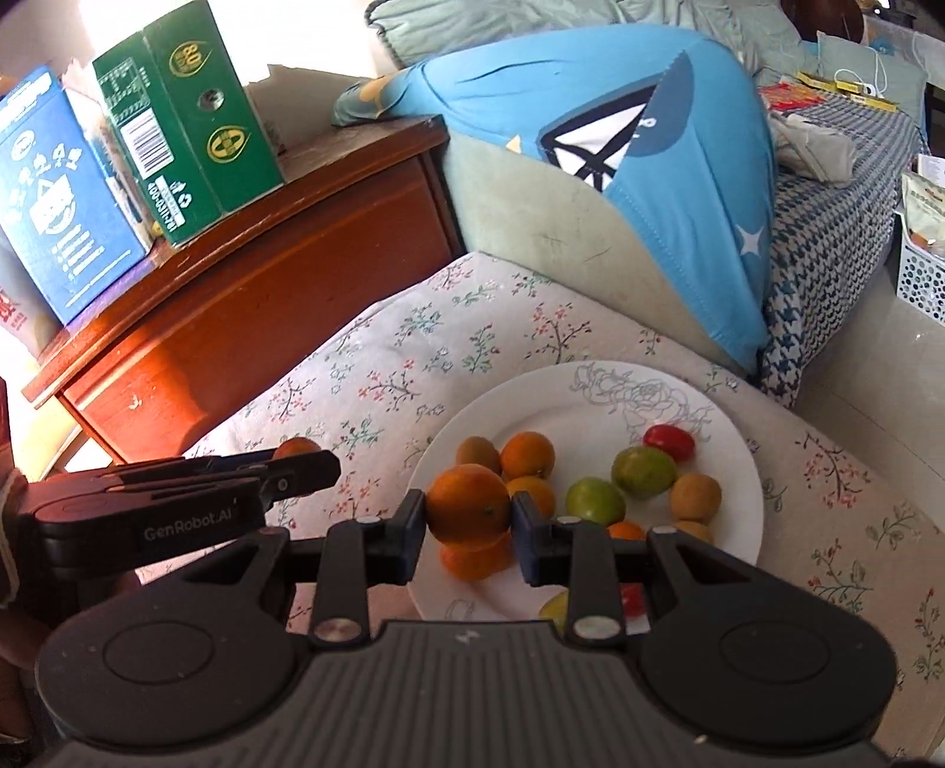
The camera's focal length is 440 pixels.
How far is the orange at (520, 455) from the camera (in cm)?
24.8
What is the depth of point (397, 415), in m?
0.34
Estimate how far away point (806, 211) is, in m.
0.32
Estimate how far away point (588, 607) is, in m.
0.06
